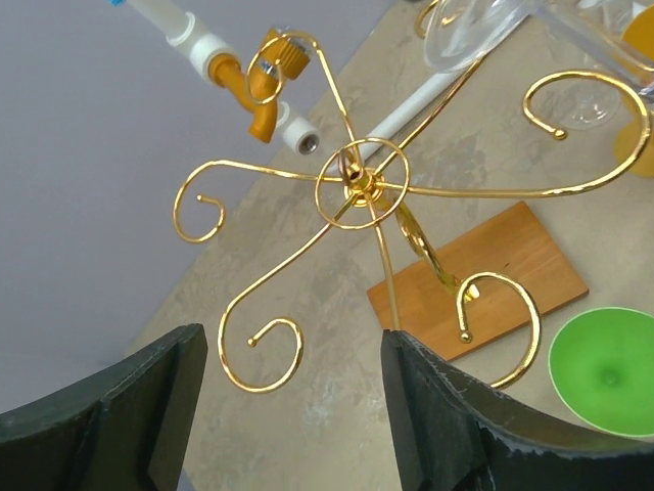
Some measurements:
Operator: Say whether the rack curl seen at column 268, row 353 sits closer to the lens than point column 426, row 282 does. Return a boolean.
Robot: false
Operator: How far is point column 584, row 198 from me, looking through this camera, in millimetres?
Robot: about 489 millimetres
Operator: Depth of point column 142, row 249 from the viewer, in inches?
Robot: about 26.6 inches
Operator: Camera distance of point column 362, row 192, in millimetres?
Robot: about 248 millimetres
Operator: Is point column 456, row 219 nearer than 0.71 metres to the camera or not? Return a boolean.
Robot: true
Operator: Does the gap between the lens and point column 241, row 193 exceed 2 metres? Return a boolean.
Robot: false
